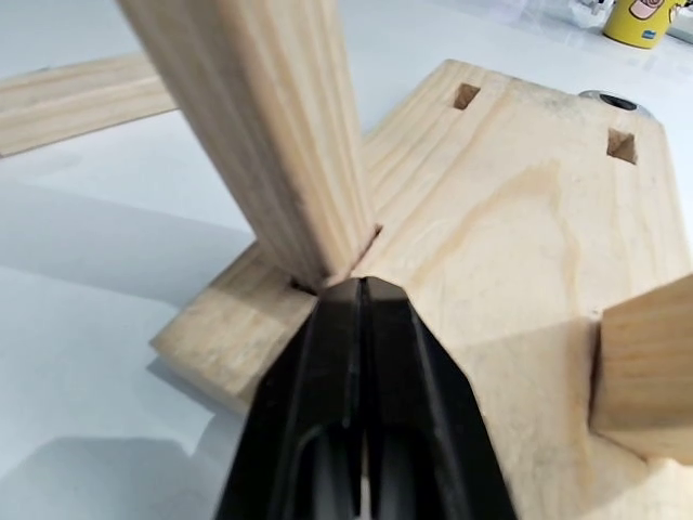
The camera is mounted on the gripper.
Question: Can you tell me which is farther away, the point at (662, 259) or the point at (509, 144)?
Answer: The point at (509, 144).

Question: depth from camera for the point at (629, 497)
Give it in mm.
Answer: About 76mm.

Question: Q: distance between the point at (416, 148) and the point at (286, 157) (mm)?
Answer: About 95mm.

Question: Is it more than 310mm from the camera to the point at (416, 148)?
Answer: No.

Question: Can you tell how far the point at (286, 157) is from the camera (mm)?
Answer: About 66mm.

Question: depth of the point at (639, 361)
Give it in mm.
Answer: About 81mm.

